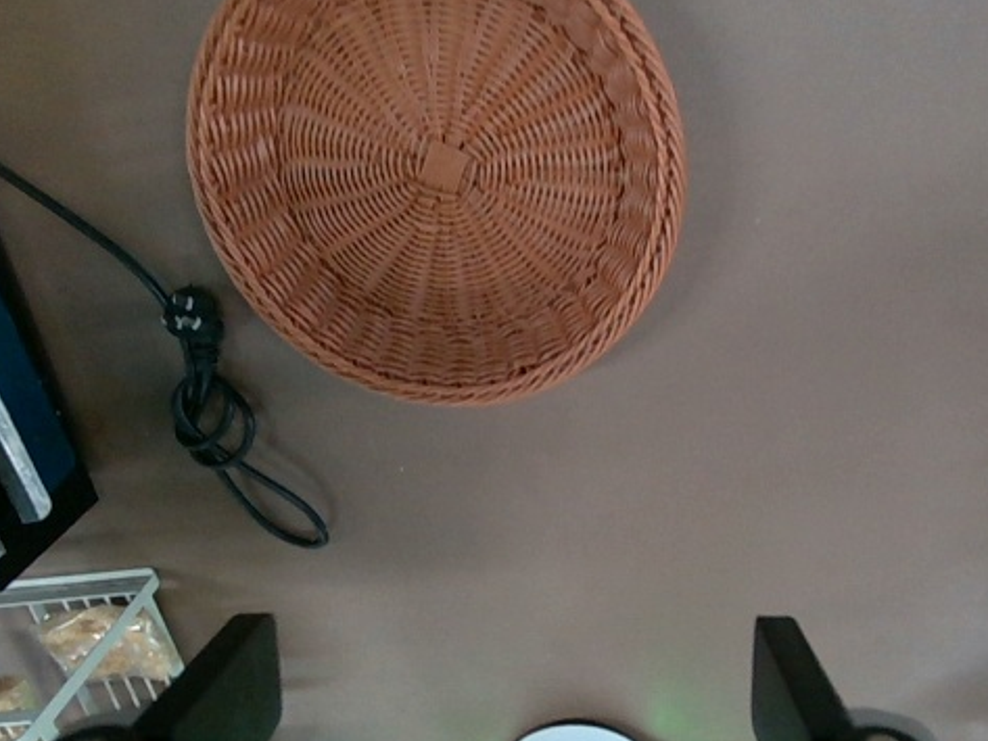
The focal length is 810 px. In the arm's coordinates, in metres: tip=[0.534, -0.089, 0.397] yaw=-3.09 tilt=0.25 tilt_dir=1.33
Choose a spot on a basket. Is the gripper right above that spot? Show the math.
Basket: pixel (435, 130)
Where the gripper would land: (602, 214)
Error right in the picture ≈ -0.102 m
Error up in the picture ≈ 0.052 m
Picture right, in the arm's axes = (cos(yaw), sin(yaw)) = (cos(-3.09), sin(-3.09)) = (-0.999, -0.052)
Picture up, in the arm's axes = (-sin(yaw), cos(yaw)) = (0.052, -0.999)
Move = error right * picture right + error up * picture up = -0.102 * (-0.999, -0.052) + 0.052 * (0.052, -0.999) = (0.105, -0.047) m
Target = tip + move = (0.534, -0.089) + (0.105, -0.047) = (0.639, -0.136) m
Length of the move = sqrt(0.105^2 + (-0.047)^2) = 0.115 m
Lined up (within 0.02 m)? 0.115 >= 0.02, so no
